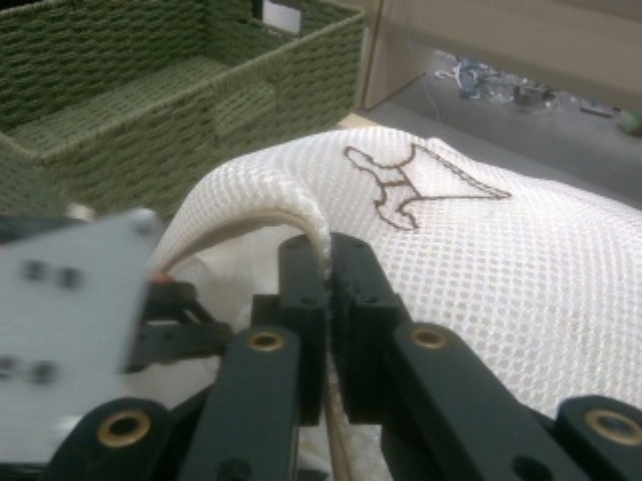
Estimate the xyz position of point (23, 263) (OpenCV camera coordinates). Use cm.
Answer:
(-6.5, 0.5, 8.8)

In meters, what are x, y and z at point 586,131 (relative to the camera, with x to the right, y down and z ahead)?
(1.097, -0.455, 1.913)

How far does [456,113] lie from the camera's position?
1.920 meters

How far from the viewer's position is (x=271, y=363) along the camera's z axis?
64mm

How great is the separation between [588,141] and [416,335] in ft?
6.935

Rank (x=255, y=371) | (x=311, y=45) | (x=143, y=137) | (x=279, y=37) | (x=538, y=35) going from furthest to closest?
(x=538, y=35) > (x=279, y=37) > (x=311, y=45) > (x=143, y=137) > (x=255, y=371)

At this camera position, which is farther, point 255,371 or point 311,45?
point 311,45

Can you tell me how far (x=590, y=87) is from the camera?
1403 millimetres

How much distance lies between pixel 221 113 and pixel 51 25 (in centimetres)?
24.9

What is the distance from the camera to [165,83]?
54.4 cm

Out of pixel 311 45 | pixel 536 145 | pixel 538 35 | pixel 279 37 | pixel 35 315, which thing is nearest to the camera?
pixel 35 315

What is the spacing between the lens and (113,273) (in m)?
0.100

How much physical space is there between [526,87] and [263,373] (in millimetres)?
2303

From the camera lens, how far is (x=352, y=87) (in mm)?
512

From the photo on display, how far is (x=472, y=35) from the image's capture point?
1.530 meters

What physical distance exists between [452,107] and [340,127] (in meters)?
1.596

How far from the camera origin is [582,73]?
1.399 m

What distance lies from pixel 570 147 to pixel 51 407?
2056mm

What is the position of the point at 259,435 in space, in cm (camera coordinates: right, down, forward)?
(-0.7, 2.3, 5.1)

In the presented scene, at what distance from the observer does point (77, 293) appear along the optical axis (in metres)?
0.094

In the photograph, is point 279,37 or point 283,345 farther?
point 279,37

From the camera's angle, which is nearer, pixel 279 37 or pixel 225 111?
pixel 225 111

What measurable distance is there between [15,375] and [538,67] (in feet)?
5.497
